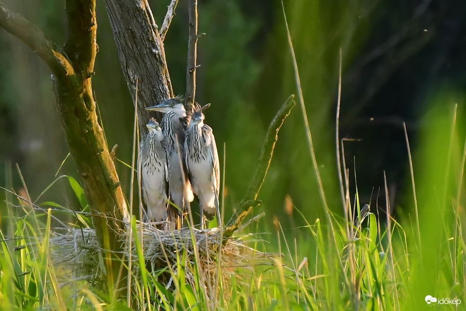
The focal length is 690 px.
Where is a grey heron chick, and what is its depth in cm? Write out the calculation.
Pixel: (175, 154)
Opposite edges: (171, 98), (179, 226)
Span in the image = sqrt((179 - 171)^2 + (226 - 98)^2) = 128 px
True span ≈ 62.0 cm
Depth = focal length * true span / span in the image = 690 * 62.0 / 128 = 334.2 cm
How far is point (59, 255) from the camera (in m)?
2.573
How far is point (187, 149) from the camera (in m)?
3.300
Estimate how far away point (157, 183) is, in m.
3.319
